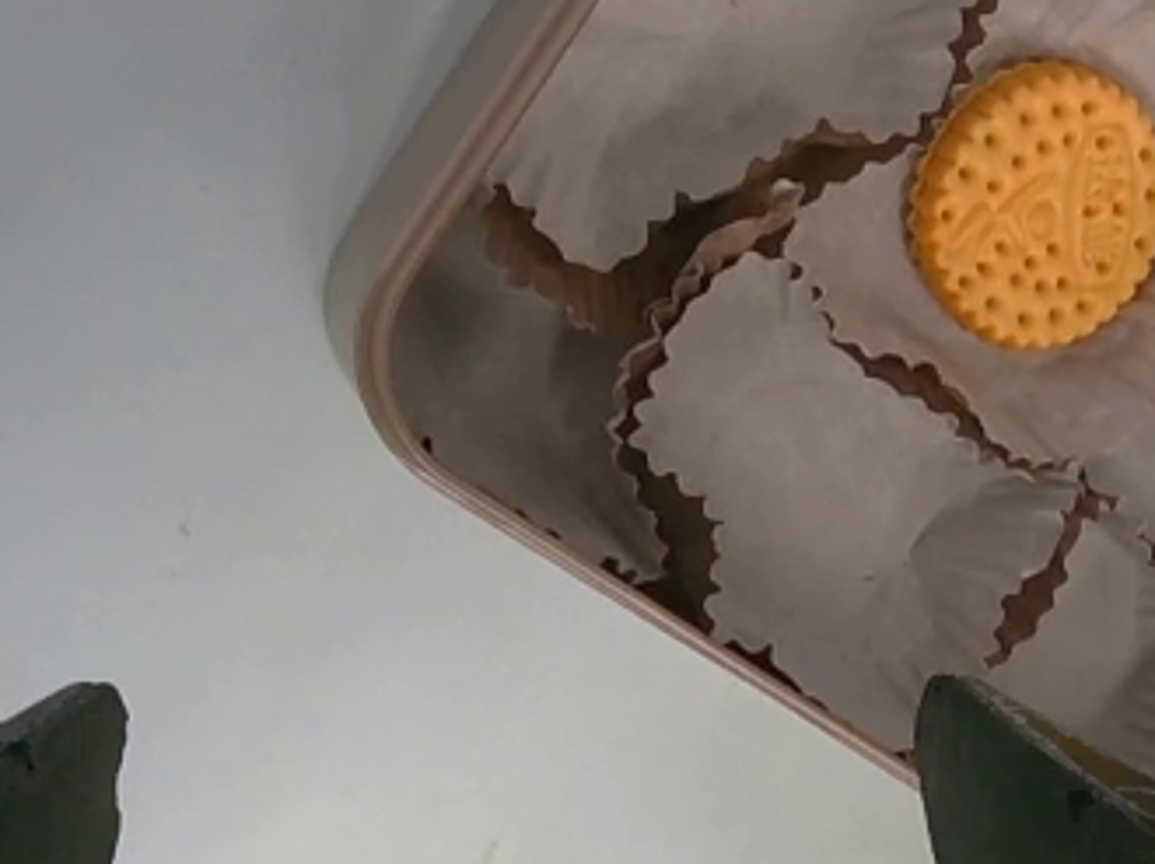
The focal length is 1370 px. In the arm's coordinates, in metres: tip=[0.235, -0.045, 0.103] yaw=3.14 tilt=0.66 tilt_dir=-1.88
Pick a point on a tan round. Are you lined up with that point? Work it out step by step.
Tan round: at (1037, 190)
Going straight down, the gripper lands at: (398, 515)
Offset right in the picture ≈ 0.110 m
Offset up in the picture ≈ 0.054 m
Picture right, in the arm's axes = (cos(yaw), sin(yaw)) = (cos(3.14), sin(3.14)) = (-1.000, 0.002)
Picture up, in the arm's axes = (-sin(yaw), cos(yaw)) = (-0.002, -1.000)
Move = offset right × picture right + offset up × picture up = 0.110 × (-1.000, 0.002) + 0.054 × (-0.002, -1.000) = (-0.110, -0.054) m
New position = tip + move = (0.235, -0.045) + (-0.110, -0.054) = (0.125, -0.099) m
Distance to move = √((-0.110)² + (-0.054)²) = 0.123 m
Lined up (within 0.02 m)? 0.123 ≥ 0.02, so no
